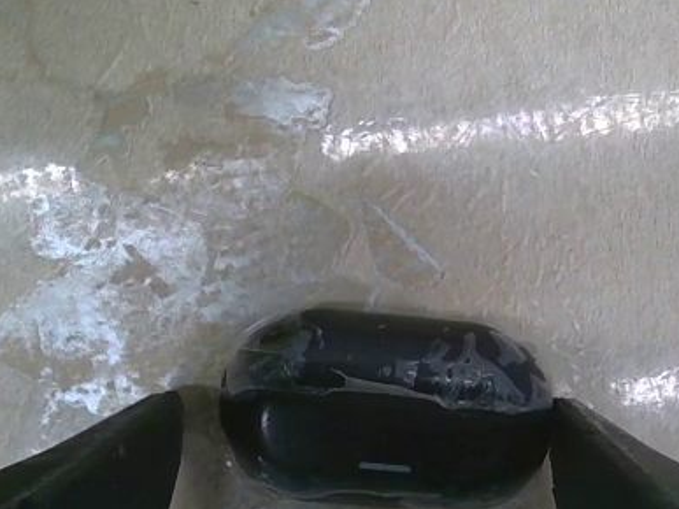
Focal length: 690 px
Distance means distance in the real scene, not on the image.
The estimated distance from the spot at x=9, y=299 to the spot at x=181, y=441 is 0.048 m.
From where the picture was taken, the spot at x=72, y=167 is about 0.151 m away.
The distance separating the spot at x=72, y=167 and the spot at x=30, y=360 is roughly 0.043 m.
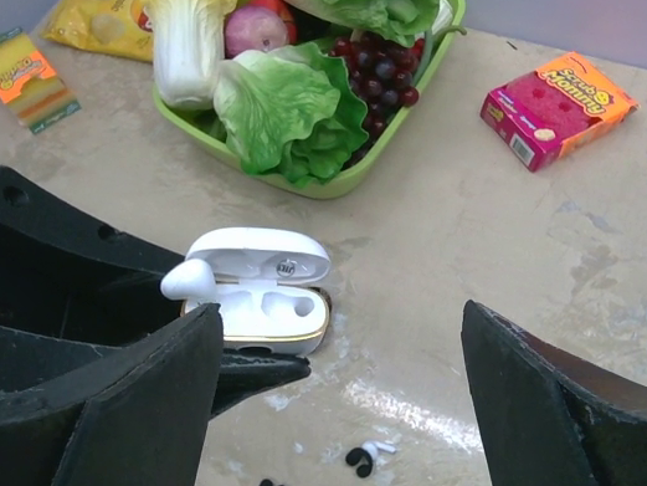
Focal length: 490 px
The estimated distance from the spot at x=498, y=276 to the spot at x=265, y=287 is 0.392 m.
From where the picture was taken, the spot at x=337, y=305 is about 0.513 m away.
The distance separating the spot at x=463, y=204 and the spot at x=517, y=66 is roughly 0.234 m.
